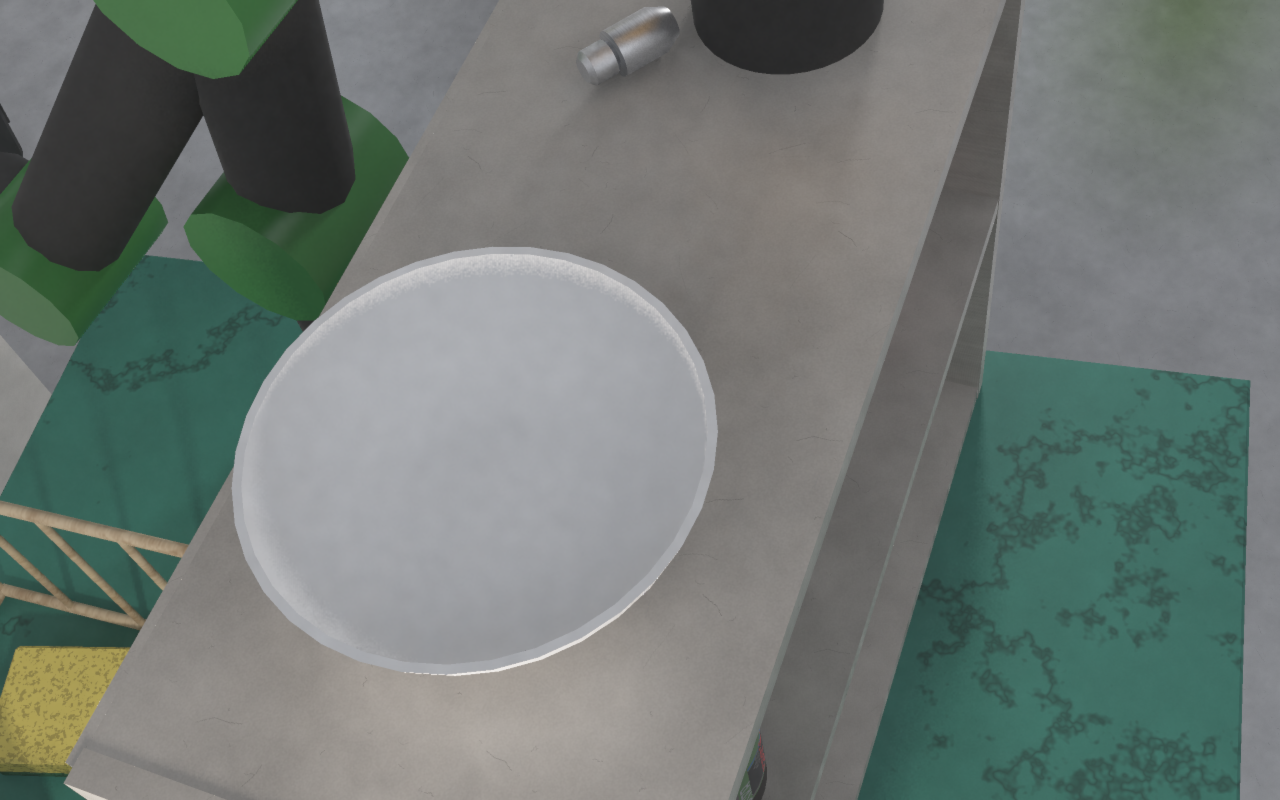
Q: how wide the plug is?
A: Maybe 1.9 cm.
Q: Distance of the plug from the lens?
A: 56.5 cm from the camera.
Q: Can you estimate how far the bowl at pixel 475,461 is from the plug at pixel 628,45?
A: Looks like 18.1 cm.
Q: What is the real-world size of the plug at its longest?
A: It's about 4.3 cm long.
